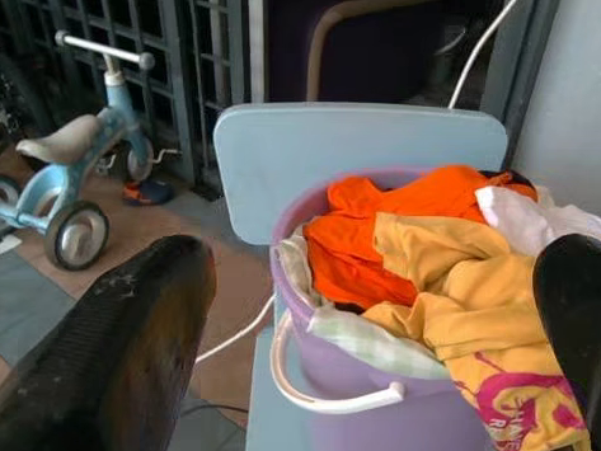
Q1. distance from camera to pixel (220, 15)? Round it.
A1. Approximately 137 centimeters

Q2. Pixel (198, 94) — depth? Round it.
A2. Approximately 150 centimeters

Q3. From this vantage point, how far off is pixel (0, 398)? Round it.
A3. Approximately 6 centimeters

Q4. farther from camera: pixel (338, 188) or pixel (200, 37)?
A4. Pixel (200, 37)

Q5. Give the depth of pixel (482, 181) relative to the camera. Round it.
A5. Approximately 51 centimeters

